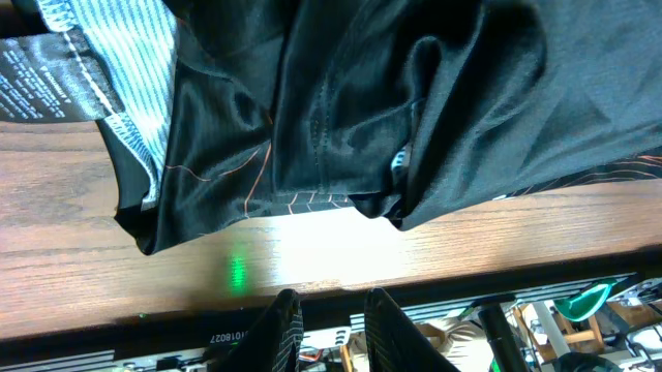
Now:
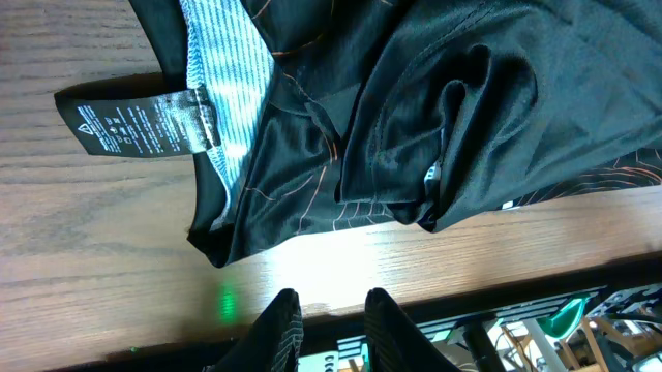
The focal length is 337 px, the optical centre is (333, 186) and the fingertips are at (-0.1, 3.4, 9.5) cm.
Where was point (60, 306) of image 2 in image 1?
[62, 275]
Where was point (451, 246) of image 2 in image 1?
[480, 228]
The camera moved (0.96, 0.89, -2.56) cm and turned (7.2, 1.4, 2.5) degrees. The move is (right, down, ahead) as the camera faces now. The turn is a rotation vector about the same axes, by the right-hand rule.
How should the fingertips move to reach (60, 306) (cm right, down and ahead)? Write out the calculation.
In image 1: (62, 275)
Lens distortion: small
With the camera's turn undone = (62, 275) rotated by (-7.2, -1.4, -2.5) degrees = (41, 338)
Parallax in y = 338 - 306 = 32 px
Pixels from centre = 338 - 186 = 152 px
Depth = (focal length × move down - pixels from centre × move ahead) / parallax = (337 × 0.89 - 152 × (-2.56)) / 32 = (299.93 - (-389.12)) / 32 = 689.05 / 32 = 21.5 cm
Right of the camera ≈ -17.7 cm
Down from the camera ≈ 7.8 cm
Offset = (right, down, depth) - fingertips = (-17.7, 7.8, 21.5) - (-0.1, 3.4, 9.5) = (-17.6, 4.4, 12.0) cm
Between the fingers? no
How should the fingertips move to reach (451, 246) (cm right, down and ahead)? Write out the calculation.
In image 1: (480, 228)
Lens distortion: small
With the camera's turn undone = (480, 228) rotated by (-7.2, -1.4, -2.5) degrees = (476, 265)
Parallax in x = 476 - 451 = 25 px
Pixels from centre = 476 - 333 = 143 px
Depth = (focal length × move right - pixels from centre × move ahead) / parallax = (337 × 0.96 - 143 × (-2.56)) / 25 = (323.52 - (-366.08)) / 25 = 689.6 / 25 = 27.6 cm
Right of the camera = (x - centre x) × depth / focal length = (451 - 333) × 27.6 / 337 = 9.7 cm
Down from the camera = (y - centre y) × depth / focal length = (246 - 186) × 27.6 / 337 = 4.9 cm
Offset = (right, down, depth) - fingertips = (9.7, 4.9, 27.6) - (-0.1, 3.4, 9.5) = (9.8, 1.5, 18.1) cm
Between the fingers? no
